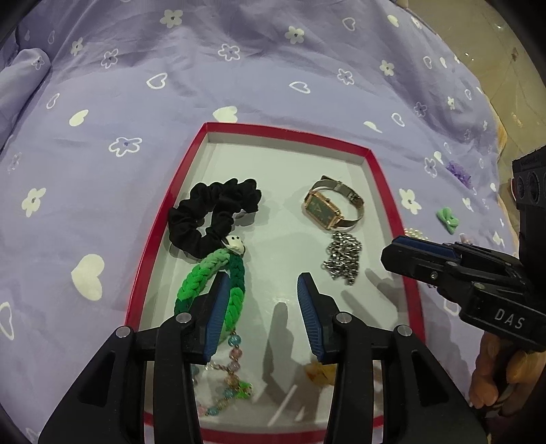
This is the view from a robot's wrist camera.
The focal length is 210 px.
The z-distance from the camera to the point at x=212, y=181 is 20.6 cm.
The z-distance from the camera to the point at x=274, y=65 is 31.0 cm.
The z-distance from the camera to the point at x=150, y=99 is 24.0 cm.
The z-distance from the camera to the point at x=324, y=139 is 23.7 cm.
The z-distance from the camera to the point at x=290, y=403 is 10.7 cm.
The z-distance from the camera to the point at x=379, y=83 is 36.1 cm.
